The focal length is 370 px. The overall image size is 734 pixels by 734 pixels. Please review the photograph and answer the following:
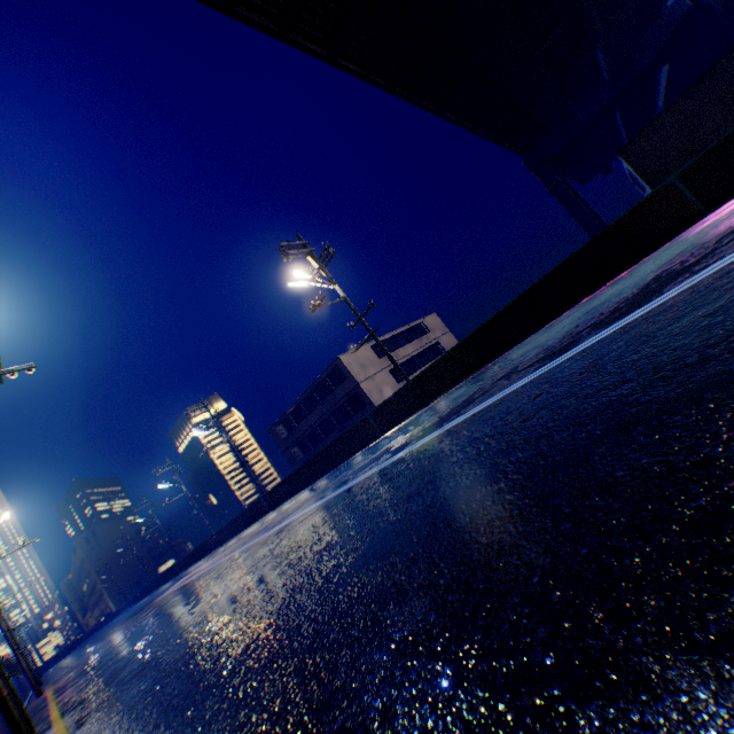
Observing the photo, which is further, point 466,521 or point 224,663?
point 224,663

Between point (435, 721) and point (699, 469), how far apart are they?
1.32m

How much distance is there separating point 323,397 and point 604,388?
1341 inches

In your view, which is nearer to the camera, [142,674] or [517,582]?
[517,582]

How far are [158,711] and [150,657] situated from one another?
11.5 feet

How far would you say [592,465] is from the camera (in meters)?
1.99

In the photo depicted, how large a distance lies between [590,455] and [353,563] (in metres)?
2.16

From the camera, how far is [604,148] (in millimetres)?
60062

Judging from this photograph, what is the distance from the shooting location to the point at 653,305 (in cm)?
441

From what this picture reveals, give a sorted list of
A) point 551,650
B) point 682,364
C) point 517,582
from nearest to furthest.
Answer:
point 551,650, point 517,582, point 682,364

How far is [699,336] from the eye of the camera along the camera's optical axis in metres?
2.60

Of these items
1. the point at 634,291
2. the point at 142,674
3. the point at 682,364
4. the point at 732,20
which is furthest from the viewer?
the point at 732,20

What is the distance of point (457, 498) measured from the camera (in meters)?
2.95

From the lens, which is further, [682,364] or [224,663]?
[224,663]

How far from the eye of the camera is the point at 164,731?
2.67 meters

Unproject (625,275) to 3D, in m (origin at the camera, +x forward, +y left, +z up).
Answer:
(9.48, -6.68, 2.36)

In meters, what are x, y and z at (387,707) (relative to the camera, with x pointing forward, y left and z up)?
(1.40, -0.08, -1.29)

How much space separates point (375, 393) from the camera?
107 ft

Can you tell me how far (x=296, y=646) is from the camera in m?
2.46

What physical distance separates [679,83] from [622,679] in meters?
91.4

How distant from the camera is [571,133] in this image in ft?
124

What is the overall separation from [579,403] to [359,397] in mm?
30668

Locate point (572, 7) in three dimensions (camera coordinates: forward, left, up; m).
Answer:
(22.77, -12.77, 22.30)
